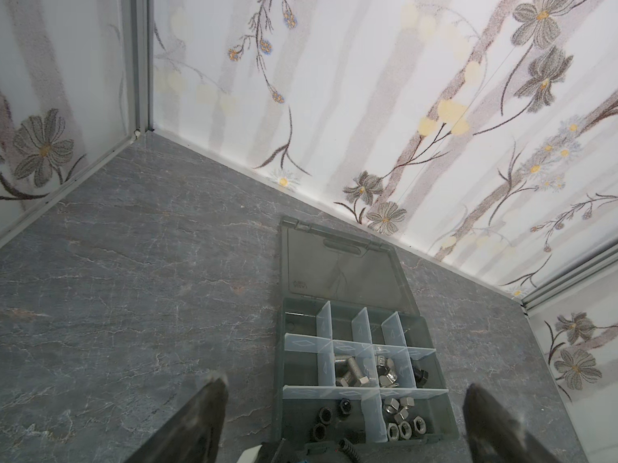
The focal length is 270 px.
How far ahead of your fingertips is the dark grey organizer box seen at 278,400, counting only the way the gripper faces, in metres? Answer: 0.163 m.
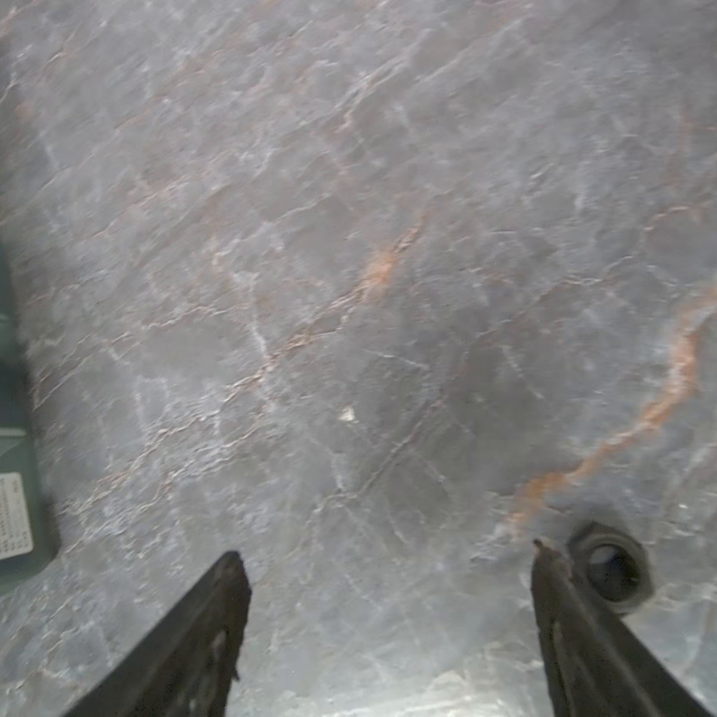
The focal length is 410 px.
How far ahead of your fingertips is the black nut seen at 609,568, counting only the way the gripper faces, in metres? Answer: 0.018 m.
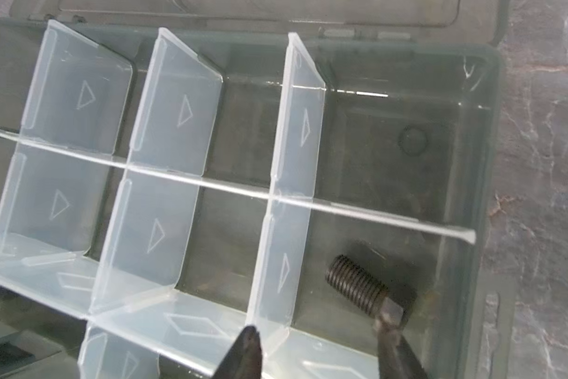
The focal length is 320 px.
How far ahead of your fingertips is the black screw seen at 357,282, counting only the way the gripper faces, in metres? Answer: 0.051 m.
